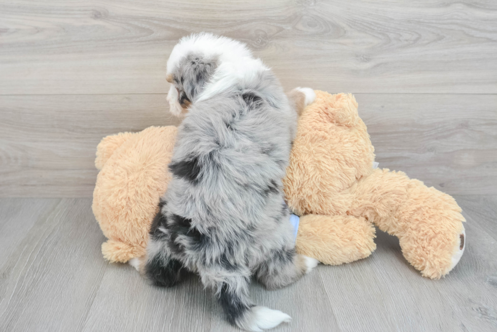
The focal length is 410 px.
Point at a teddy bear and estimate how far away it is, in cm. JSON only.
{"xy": [307, 189], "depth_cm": 53.3}
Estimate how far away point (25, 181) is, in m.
0.717
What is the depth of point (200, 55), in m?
0.499
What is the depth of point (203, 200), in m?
0.449
